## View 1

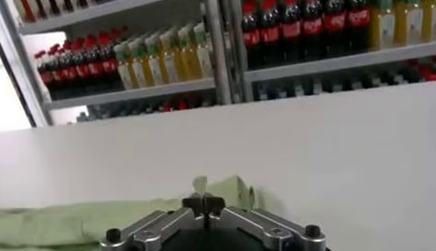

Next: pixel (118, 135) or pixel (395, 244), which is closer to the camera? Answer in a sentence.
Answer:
For pixel (118, 135) versus pixel (395, 244), closer to the camera is pixel (395, 244).
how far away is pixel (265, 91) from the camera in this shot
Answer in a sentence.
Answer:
The photo places pixel (265, 91) at a depth of 140 cm.
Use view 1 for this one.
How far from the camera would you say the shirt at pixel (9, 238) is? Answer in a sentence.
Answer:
The depth of the shirt at pixel (9, 238) is 36 cm.
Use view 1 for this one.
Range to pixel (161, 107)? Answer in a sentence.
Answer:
The range from the camera to pixel (161, 107) is 144 cm.
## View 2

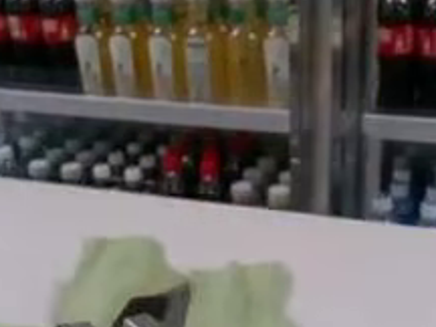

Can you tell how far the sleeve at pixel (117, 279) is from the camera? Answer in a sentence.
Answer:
The depth at the sleeve at pixel (117, 279) is 49 cm.
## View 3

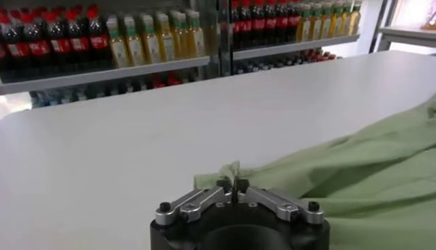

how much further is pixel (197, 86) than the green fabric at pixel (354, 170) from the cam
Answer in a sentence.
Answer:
Pixel (197, 86) sits deeper in the scene than the green fabric at pixel (354, 170), by 30 cm.
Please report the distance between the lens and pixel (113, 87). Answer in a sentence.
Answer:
Relative to the camera, pixel (113, 87) sits at a depth of 119 cm.
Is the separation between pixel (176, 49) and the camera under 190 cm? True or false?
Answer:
true
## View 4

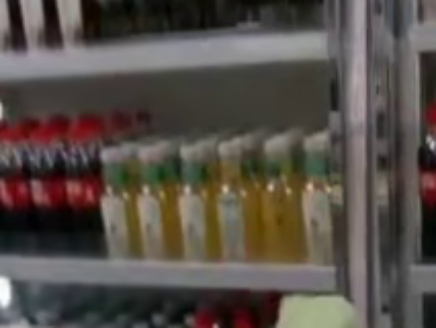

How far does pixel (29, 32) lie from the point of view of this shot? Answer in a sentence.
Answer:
The distance from the camera to pixel (29, 32) is 127 cm.
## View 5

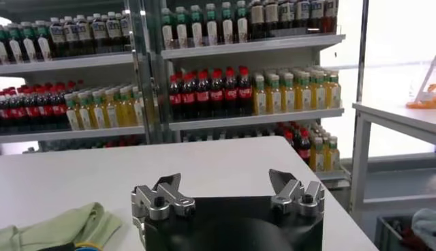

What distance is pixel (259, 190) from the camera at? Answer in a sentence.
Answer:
The depth at pixel (259, 190) is 38 cm.
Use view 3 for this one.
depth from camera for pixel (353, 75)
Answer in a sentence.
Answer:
Pixel (353, 75) lies at roughly 60 cm from the camera.
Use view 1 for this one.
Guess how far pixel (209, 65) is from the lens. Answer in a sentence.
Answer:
The distance between the lens and pixel (209, 65) is 119 cm.
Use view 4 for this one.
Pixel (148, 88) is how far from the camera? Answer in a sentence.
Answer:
Along the camera's viewing axis, pixel (148, 88) is 151 cm out.
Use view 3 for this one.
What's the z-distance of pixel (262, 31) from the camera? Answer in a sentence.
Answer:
The camera's distance to pixel (262, 31) comes out to 115 cm.
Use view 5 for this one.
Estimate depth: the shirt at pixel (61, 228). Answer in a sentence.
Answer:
The distance from the camera to the shirt at pixel (61, 228) is 30 cm.
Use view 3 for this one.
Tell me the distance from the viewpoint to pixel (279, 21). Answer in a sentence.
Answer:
The range from the camera to pixel (279, 21) is 116 cm.
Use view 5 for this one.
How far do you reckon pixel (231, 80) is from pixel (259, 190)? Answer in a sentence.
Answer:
Measured point to point, pixel (231, 80) and pixel (259, 190) are 80 cm apart.
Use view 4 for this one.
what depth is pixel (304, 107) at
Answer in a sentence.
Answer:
Looking through the camera, pixel (304, 107) is about 138 cm away.
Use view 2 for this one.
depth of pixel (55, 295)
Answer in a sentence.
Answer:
The depth at pixel (55, 295) is 49 cm.
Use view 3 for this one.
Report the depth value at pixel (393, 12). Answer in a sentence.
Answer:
The depth of pixel (393, 12) is 213 cm.
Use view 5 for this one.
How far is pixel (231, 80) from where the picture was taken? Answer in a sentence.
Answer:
The range from the camera to pixel (231, 80) is 111 cm.
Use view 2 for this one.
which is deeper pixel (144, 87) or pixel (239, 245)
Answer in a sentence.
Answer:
Of the two, pixel (144, 87) and pixel (239, 245), the farther is pixel (144, 87).
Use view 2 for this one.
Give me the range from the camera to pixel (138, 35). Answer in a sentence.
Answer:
The depth of pixel (138, 35) is 119 cm.
